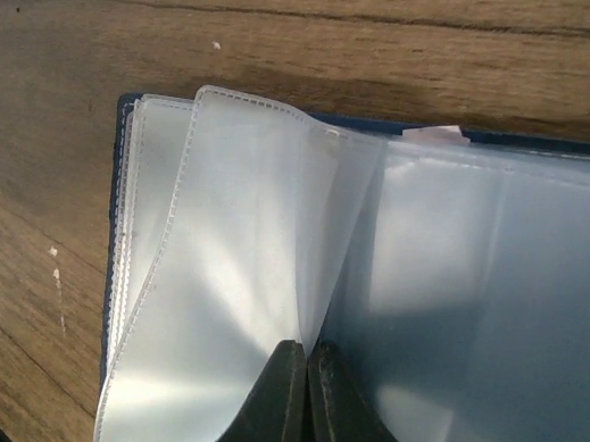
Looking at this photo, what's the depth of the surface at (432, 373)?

3.3 in

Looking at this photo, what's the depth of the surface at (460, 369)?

3.2 in

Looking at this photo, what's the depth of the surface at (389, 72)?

3.5 in

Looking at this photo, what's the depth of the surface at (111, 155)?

5.6 in

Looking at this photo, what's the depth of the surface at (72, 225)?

6.2 in

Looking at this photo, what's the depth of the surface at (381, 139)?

3.3 in

